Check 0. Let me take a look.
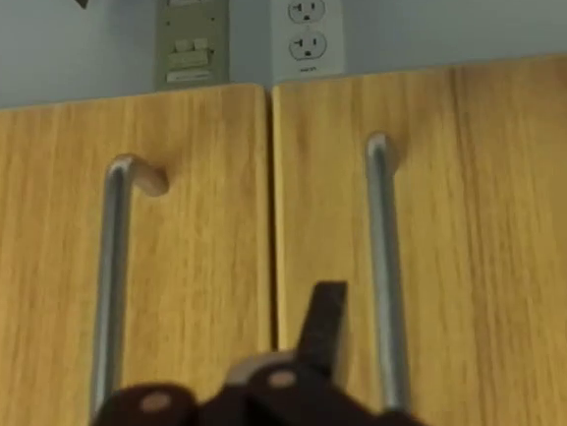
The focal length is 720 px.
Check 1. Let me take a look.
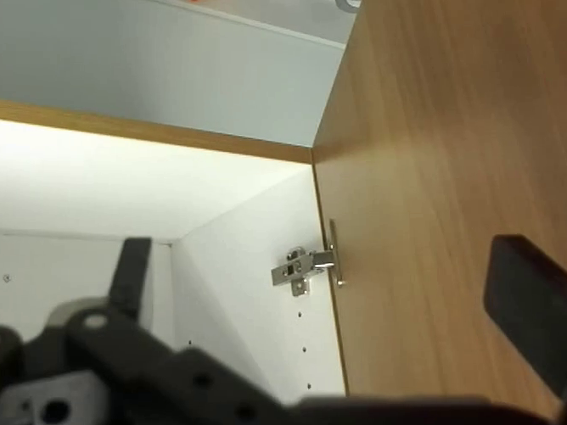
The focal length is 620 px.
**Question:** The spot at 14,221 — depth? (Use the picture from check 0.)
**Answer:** 260 mm

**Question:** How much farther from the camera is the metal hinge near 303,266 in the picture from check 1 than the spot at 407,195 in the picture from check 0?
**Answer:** 342 mm

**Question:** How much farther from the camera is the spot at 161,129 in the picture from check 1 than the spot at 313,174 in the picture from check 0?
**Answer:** 278 mm

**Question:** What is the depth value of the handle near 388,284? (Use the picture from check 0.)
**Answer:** 215 mm

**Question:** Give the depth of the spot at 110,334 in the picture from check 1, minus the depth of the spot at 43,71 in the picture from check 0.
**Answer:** -629 mm

